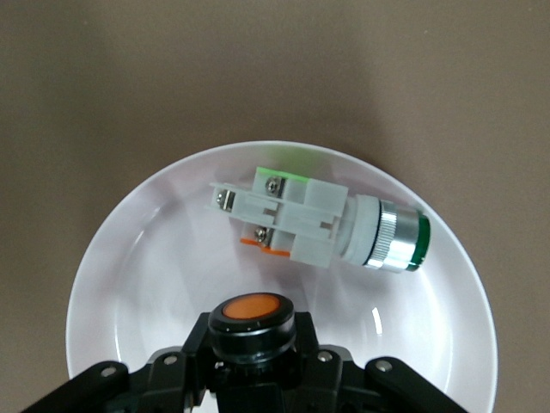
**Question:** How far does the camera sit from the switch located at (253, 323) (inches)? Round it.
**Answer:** roughly 5 inches

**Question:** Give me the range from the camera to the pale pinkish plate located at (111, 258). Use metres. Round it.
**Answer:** roughly 0.15 metres

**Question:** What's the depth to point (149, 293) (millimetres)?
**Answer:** roughly 160 millimetres

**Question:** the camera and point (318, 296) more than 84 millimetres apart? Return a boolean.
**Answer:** true

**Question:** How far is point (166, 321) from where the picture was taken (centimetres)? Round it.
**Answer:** roughly 16 centimetres

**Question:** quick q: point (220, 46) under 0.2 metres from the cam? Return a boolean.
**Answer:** true

